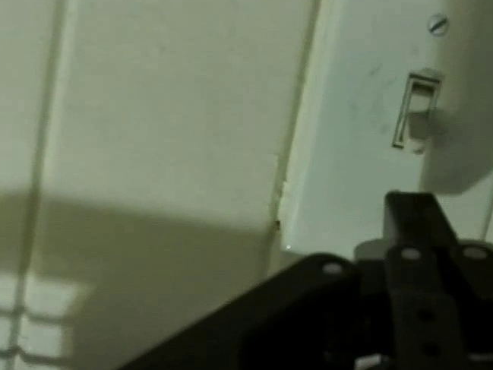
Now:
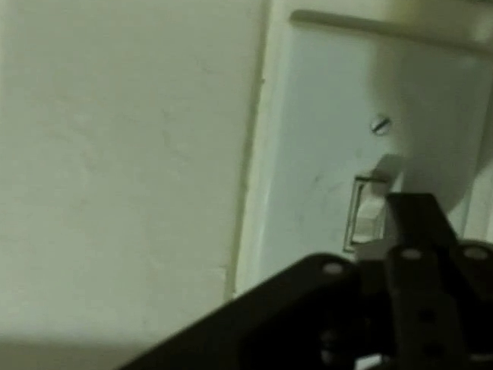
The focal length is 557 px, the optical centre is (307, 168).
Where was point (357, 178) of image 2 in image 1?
[411, 76]
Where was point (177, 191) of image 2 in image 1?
[238, 76]
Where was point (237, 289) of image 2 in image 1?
[287, 178]
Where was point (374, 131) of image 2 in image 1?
[431, 31]
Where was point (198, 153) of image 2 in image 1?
[261, 42]
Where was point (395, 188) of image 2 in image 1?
[446, 89]
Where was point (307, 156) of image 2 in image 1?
[364, 52]
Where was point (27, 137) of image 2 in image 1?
[106, 14]
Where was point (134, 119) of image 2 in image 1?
[205, 4]
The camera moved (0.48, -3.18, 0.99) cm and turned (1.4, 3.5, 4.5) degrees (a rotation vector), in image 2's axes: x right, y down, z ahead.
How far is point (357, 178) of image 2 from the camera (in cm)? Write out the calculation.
Same point in image 1: (411, 76)
Lens distortion: small
Corrected for the turn = (411, 76) rotated by (-1.4, -3.5, -4.5) degrees = (369, 84)
Parallax in y = 84 - 178 = -94 px
Pixels from centre = 84 - 168 = -84 px
Depth = (focal length × move down - pixels from centre × move ahead) / parallax = (557 × (-3.18) - (-84) × 0.99) / (-94) = (-1771.26 - (-83.16)) / (-94) = -1688.1 / (-94) = 18.0 cm
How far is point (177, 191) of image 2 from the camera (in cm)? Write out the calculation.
Same point in image 1: (238, 76)
Lens distortion: small
Corrected for the turn = (238, 76) rotated by (-1.4, -3.5, -4.5) degrees = (197, 96)
Parallax in y = 96 - 191 = -95 px
Pixels from centre = 96 - 168 = -72 px
Depth = (focal length × move down - pixels from centre × move ahead) / parallax = (557 × (-3.18) - (-72) × 0.99) / (-95) = (-1771.26 - (-71.28)) / (-95) = -1699.98 / (-95) = 17.9 cm
